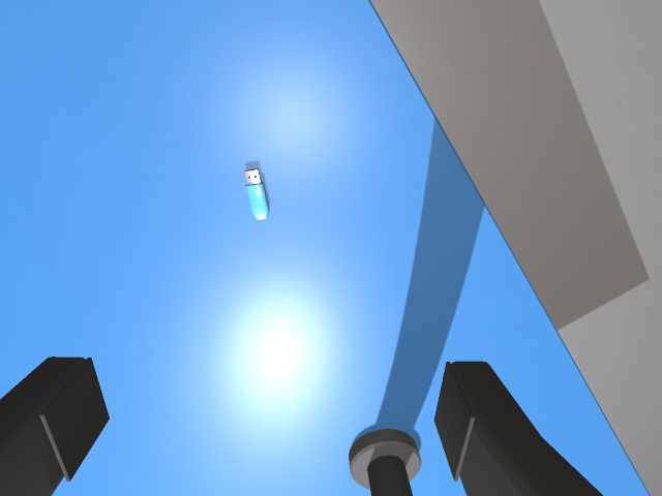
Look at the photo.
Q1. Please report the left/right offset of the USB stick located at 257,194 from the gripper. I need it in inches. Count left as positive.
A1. 1.8

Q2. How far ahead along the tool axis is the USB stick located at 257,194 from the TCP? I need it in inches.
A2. 9.6

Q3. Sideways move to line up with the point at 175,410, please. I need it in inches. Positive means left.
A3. 6.3

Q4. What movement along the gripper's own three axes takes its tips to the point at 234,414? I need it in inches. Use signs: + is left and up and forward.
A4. (3.7, -11.4, 9.7)

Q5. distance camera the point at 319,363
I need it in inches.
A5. 16.0

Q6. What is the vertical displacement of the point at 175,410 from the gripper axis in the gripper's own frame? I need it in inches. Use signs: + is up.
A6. -10.9

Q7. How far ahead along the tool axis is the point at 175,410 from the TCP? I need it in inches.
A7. 9.6

